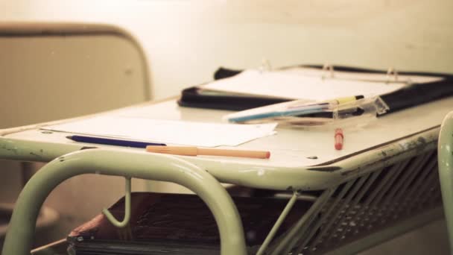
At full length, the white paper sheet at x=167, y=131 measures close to 0.3 metres.
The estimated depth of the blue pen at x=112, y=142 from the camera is 1.2 metres.
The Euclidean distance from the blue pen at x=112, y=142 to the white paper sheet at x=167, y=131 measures 0.1 metres.
